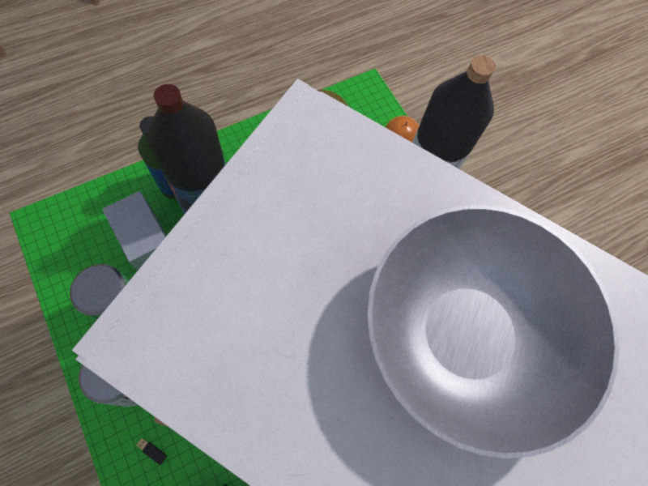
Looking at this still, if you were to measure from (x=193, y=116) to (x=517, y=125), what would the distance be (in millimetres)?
1439

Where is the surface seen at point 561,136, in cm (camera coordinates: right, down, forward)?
(84.0, -37.6, 172.0)

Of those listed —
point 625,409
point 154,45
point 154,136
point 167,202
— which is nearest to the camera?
point 625,409

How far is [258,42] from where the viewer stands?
1.79 meters

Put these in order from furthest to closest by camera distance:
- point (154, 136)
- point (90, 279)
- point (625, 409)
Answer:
1. point (90, 279)
2. point (154, 136)
3. point (625, 409)

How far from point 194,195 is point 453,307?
17.47 inches

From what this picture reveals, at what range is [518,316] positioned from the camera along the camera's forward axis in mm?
377

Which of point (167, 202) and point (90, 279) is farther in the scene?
point (167, 202)

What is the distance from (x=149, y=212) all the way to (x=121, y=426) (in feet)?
1.05

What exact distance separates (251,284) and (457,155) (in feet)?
1.46

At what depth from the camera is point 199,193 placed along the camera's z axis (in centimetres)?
69.4

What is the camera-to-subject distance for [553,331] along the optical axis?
36.4 centimetres

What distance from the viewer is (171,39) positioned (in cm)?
177.5

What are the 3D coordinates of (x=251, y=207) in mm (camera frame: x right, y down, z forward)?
(-60, -29, 402)

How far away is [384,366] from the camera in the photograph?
318mm

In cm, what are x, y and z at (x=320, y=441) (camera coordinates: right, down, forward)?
(-0.3, 13.9, 34.2)

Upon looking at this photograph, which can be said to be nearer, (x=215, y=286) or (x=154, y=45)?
(x=215, y=286)

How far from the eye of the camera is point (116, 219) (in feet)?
2.45

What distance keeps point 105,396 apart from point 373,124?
18.99 inches

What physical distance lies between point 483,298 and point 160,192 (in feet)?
2.09

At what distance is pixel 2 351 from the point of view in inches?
53.49

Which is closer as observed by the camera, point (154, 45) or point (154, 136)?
point (154, 136)

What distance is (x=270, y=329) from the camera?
36.8cm
